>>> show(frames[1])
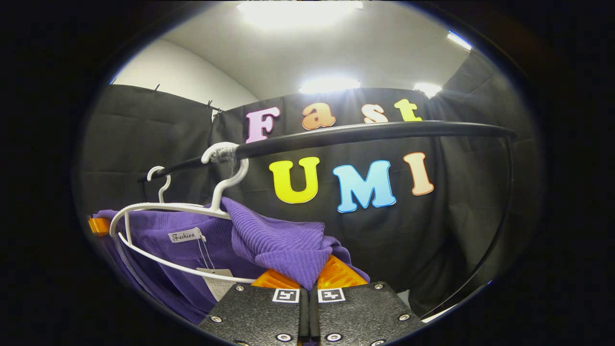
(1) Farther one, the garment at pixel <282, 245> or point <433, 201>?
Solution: point <433, 201>
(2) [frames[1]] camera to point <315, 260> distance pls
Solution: ~9.5 cm
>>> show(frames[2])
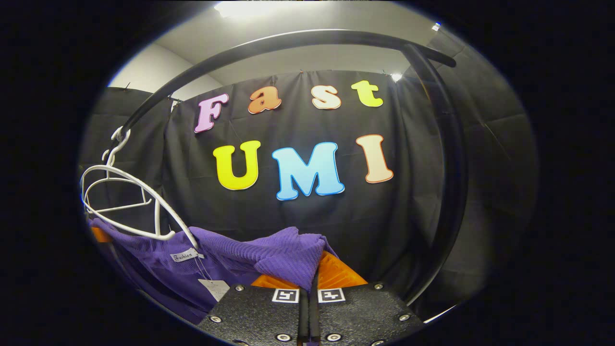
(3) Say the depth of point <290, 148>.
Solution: ~85.2 cm
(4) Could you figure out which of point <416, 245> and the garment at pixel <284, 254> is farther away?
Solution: point <416, 245>
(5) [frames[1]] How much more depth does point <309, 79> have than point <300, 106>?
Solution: ~140.9 cm
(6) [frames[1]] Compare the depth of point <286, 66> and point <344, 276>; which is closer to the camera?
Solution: point <344, 276>
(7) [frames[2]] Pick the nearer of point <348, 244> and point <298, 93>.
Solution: point <348, 244>
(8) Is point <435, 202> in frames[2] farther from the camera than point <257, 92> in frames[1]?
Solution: no
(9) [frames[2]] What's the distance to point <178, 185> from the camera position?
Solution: ~79.7 cm
